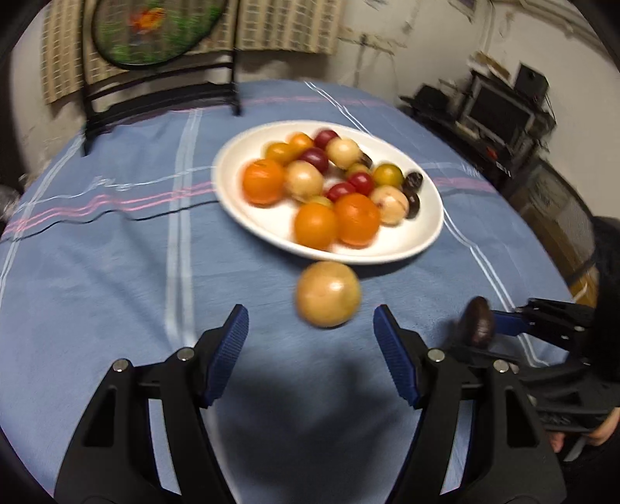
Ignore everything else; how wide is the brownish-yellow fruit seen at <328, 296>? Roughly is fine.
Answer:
~45 millimeters
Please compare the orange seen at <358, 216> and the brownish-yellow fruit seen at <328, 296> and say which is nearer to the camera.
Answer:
The brownish-yellow fruit
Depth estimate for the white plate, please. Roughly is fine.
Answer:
~222 millimeters
